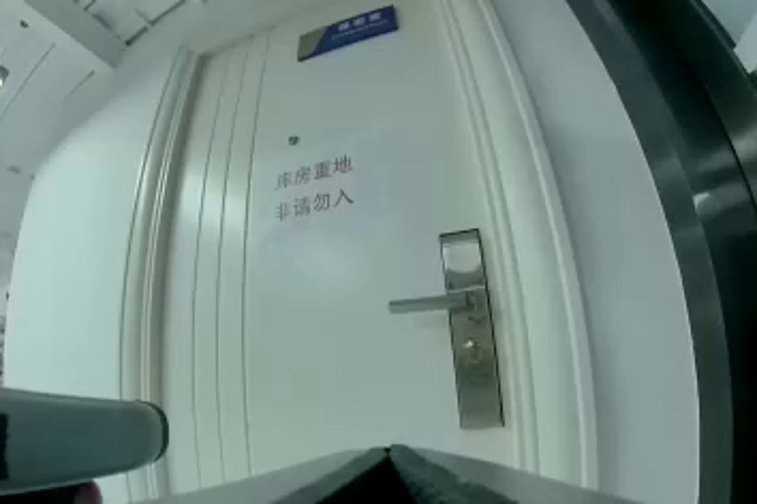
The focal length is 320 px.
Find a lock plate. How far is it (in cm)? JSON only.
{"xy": [465, 329], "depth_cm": 51.4}
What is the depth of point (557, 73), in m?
0.513
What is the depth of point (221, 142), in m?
0.795
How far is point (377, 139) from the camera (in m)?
0.642
